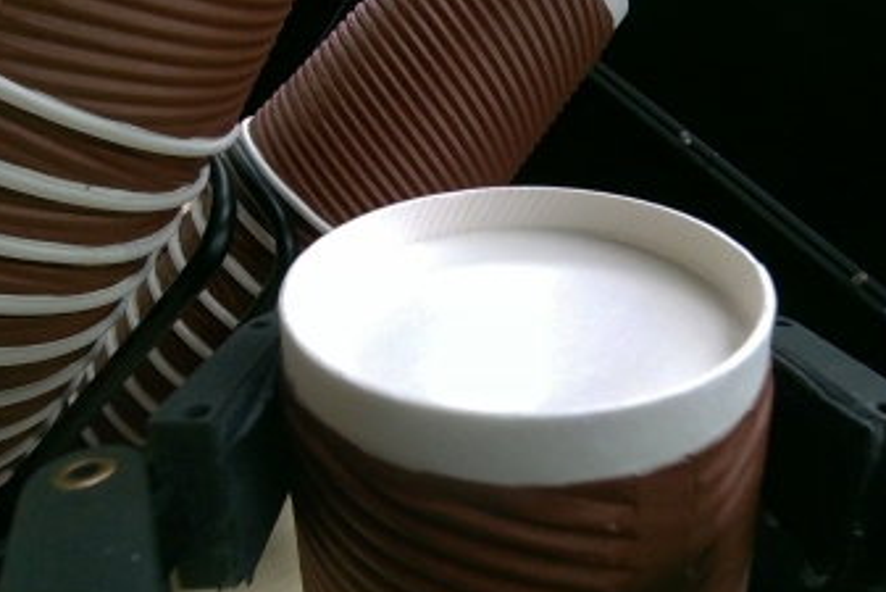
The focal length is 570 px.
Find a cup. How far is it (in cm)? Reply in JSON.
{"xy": [524, 324], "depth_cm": 8.1}
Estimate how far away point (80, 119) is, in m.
0.09
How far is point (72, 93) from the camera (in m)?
0.09
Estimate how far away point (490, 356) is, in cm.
7.6
